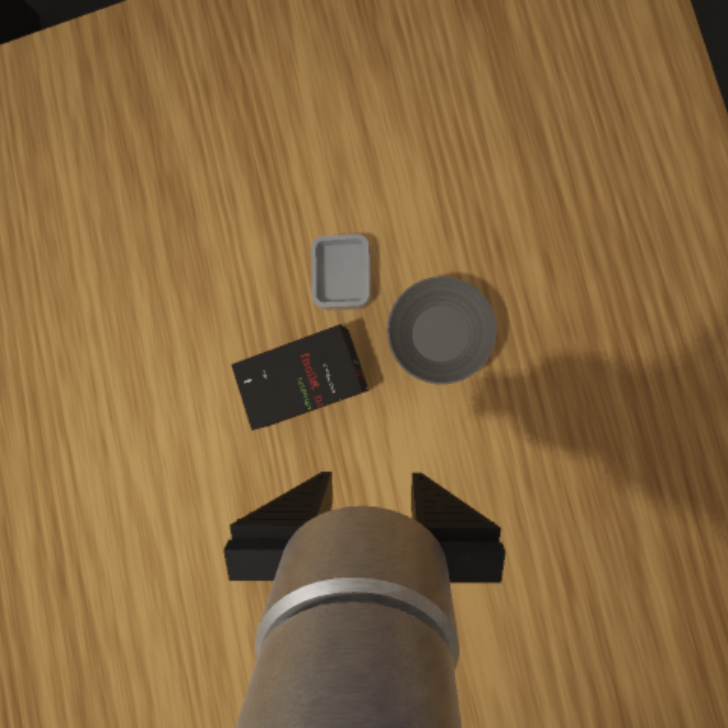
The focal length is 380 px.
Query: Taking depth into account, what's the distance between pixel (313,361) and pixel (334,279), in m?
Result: 0.091
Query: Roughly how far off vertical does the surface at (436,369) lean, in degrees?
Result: 41
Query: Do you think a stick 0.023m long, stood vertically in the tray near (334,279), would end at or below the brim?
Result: No
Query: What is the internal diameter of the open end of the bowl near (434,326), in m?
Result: 0.094
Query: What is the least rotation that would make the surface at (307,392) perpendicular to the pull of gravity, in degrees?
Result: 0
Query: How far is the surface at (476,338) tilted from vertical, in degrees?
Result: 42
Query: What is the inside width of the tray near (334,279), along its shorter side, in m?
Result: 0.048
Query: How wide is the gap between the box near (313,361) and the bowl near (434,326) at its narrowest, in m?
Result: 0.035
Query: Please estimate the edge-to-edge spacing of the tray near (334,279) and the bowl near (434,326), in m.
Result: 0.030
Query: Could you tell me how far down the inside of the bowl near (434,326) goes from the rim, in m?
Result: 0.025
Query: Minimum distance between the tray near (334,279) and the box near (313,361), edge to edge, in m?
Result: 0.020
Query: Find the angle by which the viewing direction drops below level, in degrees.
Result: 79
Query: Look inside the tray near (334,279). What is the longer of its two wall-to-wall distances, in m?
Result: 0.061
